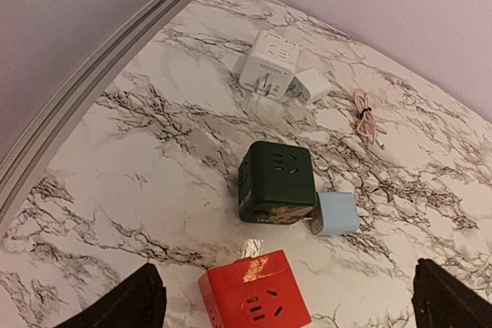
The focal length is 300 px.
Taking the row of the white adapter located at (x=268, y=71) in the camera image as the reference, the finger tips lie below it.
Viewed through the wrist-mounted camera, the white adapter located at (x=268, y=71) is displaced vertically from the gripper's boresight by 0.3 cm up.
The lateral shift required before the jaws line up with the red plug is 2.4 cm to the left.
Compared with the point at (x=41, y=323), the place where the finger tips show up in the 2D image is higher.
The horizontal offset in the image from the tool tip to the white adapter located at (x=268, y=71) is 2.1 cm to the left.
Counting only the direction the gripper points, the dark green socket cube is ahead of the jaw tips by 13.5 cm.
